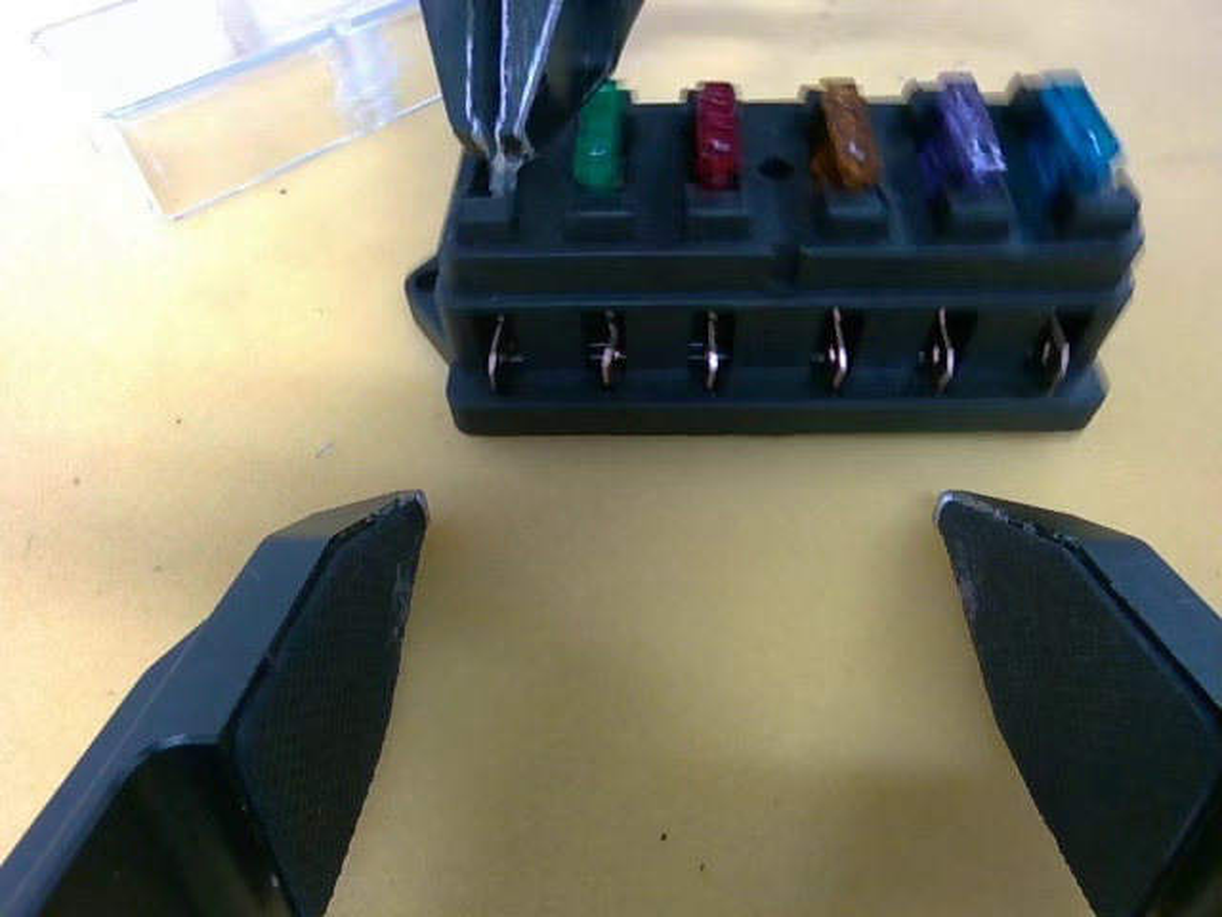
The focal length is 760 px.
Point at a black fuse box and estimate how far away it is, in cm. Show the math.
Pixel: (778, 304)
Opposite edges: (773, 103), (776, 432)
Span in the image = sqrt((776 - 773)^2 + (432 - 103)^2) = 329 px
Actual span: about 4.8 cm
Distance = focal length * actual span / span in the image = 760 * 4.8 / 329 = 11.1 cm
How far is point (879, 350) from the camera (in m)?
0.107
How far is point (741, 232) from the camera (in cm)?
9.8
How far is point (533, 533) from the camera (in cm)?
10.7
